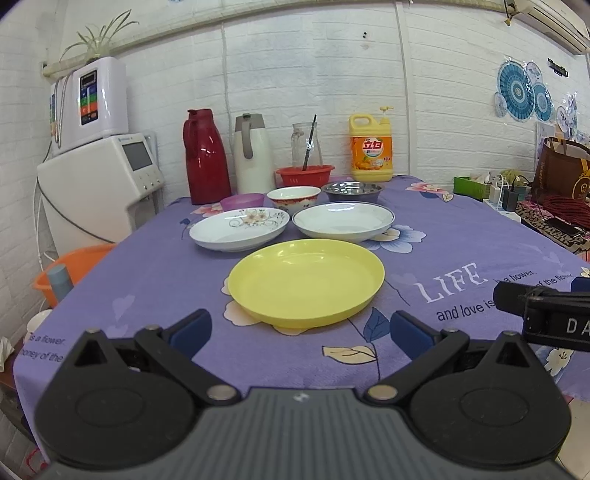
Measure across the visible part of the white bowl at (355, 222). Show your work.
True span ≈ 17.0 cm
Edges: (292, 220), (391, 224)
Span in pixels = sqrt((391 - 292)^2 + (224 - 220)^2) = 99 px
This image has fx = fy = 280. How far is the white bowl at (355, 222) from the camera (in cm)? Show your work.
Distance from the camera = focal length * true span / span in pixels = 280 * 17.0 / 99 = 48.1 cm
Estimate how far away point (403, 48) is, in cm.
81.8
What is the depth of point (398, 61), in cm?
84.1
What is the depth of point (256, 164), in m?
0.799
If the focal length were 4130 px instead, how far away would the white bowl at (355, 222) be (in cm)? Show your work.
Distance from the camera = focal length * true span / span in pixels = 4130 * 17.0 / 99 = 709.2 cm
